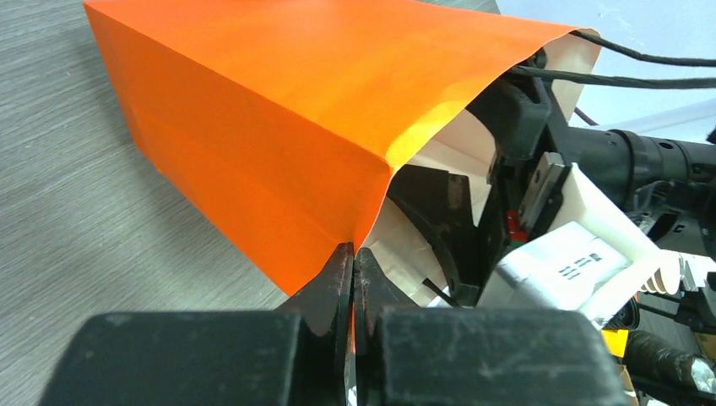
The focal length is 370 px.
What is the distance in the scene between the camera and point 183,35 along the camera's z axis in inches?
7.20

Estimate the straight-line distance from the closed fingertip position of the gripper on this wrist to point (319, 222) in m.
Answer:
0.017

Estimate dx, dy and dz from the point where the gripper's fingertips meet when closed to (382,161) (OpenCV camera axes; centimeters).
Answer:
(1.0, -3.1, -3.7)

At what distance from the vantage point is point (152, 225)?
1.030 feet

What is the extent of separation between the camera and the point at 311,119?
0.127 meters

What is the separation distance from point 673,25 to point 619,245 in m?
0.690

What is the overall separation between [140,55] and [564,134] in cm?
22.2

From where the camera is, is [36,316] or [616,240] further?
[36,316]

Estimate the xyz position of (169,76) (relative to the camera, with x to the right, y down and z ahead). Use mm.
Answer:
(-97, -66, 186)

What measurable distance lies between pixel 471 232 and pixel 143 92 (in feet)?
0.720

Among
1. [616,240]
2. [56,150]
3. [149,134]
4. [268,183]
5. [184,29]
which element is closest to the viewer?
[616,240]

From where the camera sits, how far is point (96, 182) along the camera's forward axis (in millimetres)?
293

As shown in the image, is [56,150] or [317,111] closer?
[317,111]

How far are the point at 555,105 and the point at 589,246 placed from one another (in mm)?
84

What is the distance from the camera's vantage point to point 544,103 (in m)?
0.158

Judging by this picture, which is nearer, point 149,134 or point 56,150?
point 149,134

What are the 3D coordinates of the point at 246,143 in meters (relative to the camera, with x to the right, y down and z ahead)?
(-0.050, -0.028, 0.162)

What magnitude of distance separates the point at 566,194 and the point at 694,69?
0.680 metres

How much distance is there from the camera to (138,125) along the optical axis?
0.867 ft

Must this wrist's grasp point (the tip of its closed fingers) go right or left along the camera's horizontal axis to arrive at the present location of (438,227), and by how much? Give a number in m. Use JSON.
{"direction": "right", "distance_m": 0.052}

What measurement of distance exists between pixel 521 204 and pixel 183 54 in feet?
0.569

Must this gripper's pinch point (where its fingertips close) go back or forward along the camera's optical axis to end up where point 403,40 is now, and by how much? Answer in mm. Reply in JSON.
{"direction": "forward", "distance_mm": 28}

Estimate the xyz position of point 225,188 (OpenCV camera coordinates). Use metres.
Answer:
(-0.072, -0.009, 0.198)

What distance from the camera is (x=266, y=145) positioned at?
152 mm

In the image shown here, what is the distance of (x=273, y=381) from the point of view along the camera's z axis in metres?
0.031

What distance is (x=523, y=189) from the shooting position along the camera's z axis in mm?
187

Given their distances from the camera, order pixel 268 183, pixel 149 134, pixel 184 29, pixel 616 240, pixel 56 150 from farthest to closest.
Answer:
1. pixel 56 150
2. pixel 149 134
3. pixel 184 29
4. pixel 268 183
5. pixel 616 240
